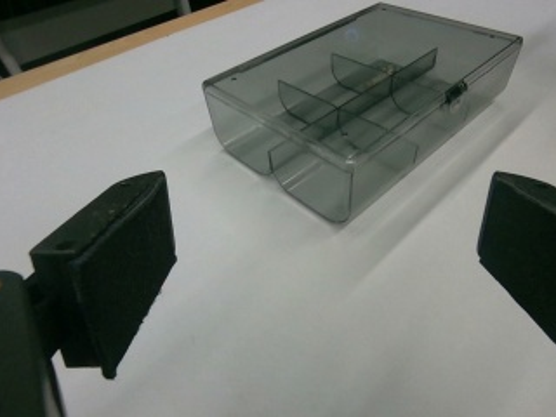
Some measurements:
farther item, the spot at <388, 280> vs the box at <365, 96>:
The box at <365, 96>.
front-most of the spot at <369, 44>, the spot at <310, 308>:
The spot at <310, 308>.
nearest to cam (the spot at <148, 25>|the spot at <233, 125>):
The spot at <233, 125>.
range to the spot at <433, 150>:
0.238 metres.
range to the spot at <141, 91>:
0.346 metres.
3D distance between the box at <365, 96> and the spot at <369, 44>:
0.099 metres.
